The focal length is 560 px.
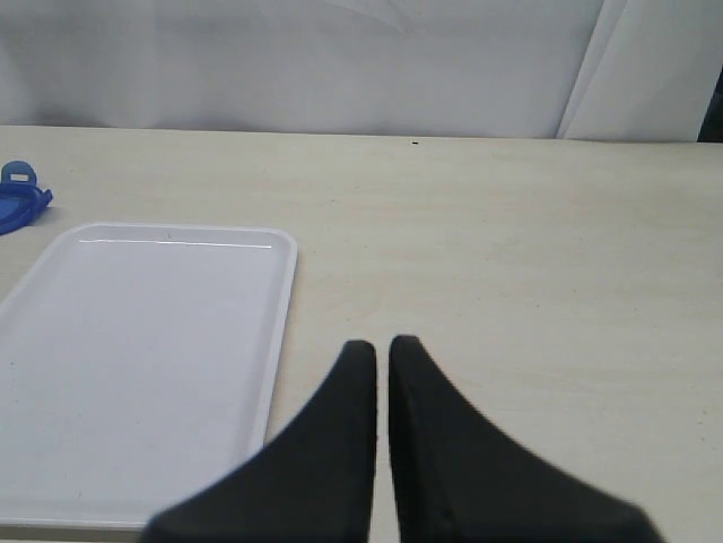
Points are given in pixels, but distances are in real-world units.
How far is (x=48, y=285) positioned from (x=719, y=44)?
27.92 inches

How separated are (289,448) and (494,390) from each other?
0.297 m

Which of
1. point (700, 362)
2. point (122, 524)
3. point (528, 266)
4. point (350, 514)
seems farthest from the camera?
point (528, 266)

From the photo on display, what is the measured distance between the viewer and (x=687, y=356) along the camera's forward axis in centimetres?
38.3

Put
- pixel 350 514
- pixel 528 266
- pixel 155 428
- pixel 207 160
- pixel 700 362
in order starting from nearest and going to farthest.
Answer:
pixel 350 514
pixel 155 428
pixel 700 362
pixel 528 266
pixel 207 160

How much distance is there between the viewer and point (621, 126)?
0.672m

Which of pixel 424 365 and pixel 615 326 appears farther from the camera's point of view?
pixel 615 326

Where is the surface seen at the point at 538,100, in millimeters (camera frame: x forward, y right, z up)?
(662, 211, 176)

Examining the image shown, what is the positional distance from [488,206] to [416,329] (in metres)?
0.200

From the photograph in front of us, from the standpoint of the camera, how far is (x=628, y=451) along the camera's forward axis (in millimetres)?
316

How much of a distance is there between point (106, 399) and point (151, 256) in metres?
0.148

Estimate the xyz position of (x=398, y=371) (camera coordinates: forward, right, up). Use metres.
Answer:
(0.098, 0.007, -0.022)

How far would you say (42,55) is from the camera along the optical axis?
63.3 centimetres

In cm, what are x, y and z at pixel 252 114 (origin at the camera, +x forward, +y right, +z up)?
(66.7, -12.8, 16.0)

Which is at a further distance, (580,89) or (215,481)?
(580,89)

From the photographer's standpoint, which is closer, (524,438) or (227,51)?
(524,438)

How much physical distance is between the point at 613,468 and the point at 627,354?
0.100m

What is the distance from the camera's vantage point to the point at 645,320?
412 mm

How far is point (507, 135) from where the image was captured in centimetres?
68.7

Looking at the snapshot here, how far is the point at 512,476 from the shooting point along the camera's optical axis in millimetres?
64

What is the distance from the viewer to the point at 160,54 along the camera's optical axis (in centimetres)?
63.1

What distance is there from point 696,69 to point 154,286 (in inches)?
24.55

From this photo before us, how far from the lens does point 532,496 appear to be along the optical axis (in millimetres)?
59
